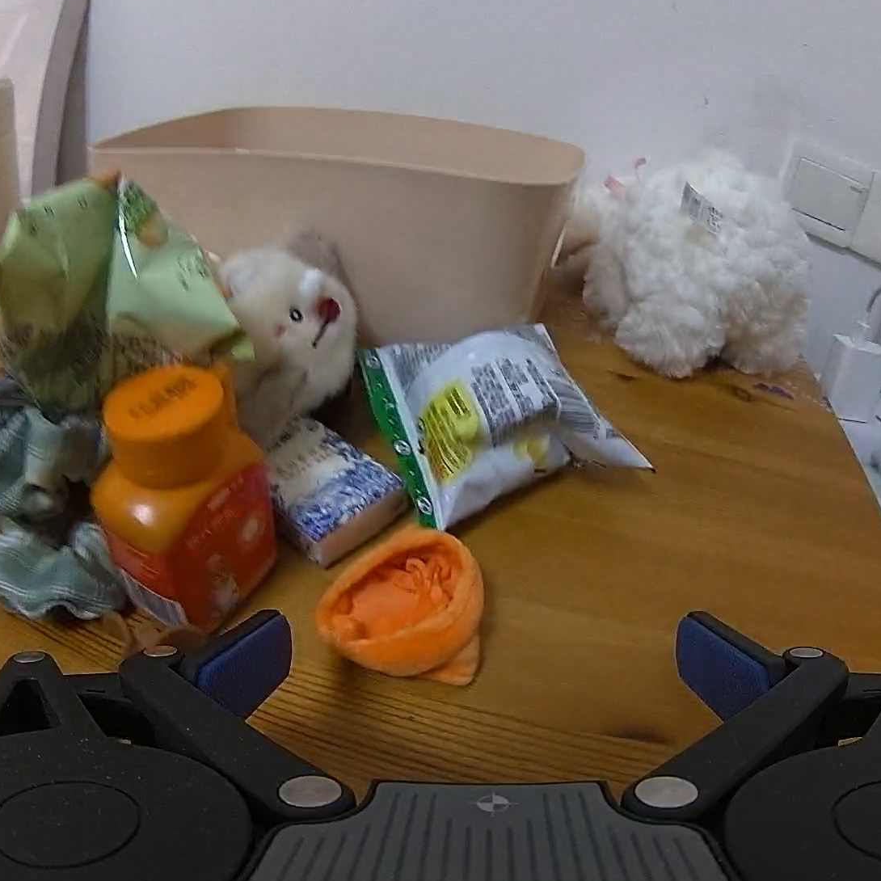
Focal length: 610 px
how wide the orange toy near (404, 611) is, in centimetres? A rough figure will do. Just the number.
5
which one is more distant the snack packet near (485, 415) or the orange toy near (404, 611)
snack packet
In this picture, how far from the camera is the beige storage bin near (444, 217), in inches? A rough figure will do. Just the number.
10
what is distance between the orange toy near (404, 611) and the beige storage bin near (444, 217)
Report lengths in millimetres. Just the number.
171
